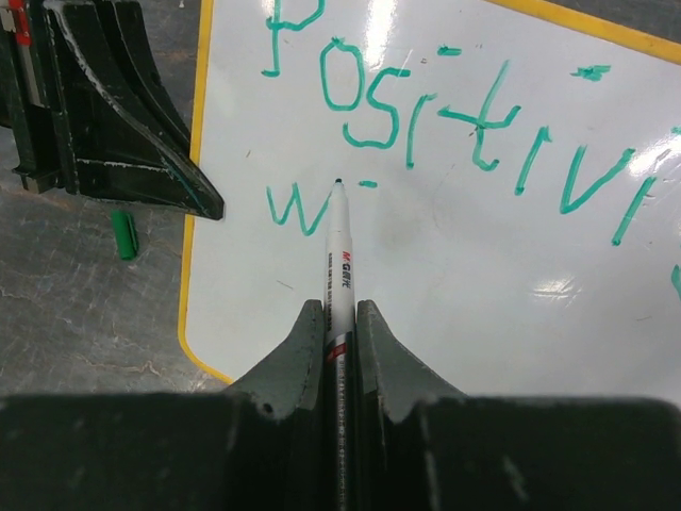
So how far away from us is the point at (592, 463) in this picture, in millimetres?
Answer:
31
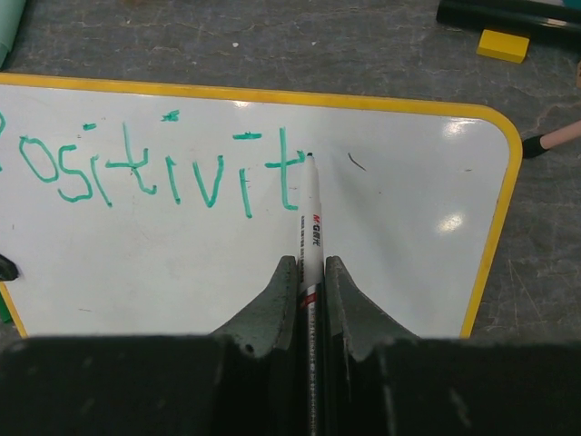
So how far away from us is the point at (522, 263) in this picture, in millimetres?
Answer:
356
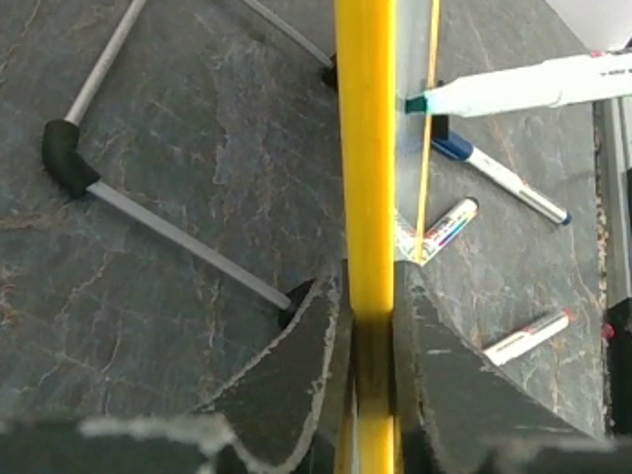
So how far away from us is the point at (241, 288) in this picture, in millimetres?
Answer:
286
